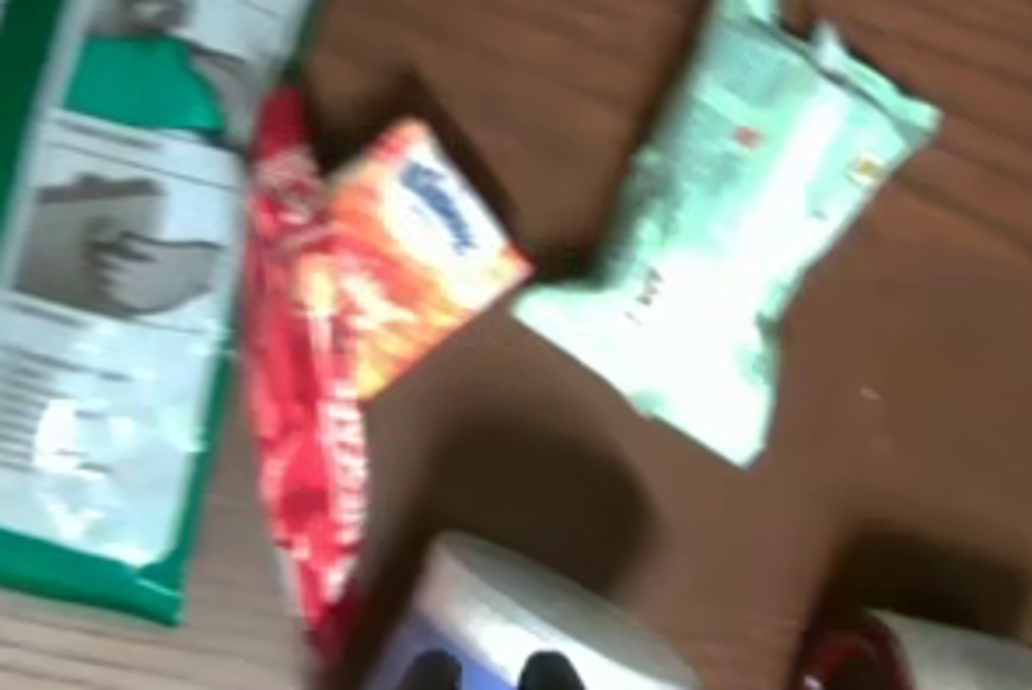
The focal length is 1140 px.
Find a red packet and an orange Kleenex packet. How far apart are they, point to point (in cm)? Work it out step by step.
Red packet: at (309, 429), depth ~ 30.1 cm
Orange Kleenex packet: at (435, 260), depth ~ 30.7 cm
Gap across the image ~ 5.6 cm
Depth gap = 30.7 - 30.1 = 0.6 cm
Straight-line distance = sqrt(gap across the image**2 + depth gap**2) = sqrt(5.6**2 + 0.6**2) = 5.6 cm
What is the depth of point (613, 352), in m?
0.328
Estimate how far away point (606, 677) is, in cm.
28.0
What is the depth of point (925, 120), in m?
0.353
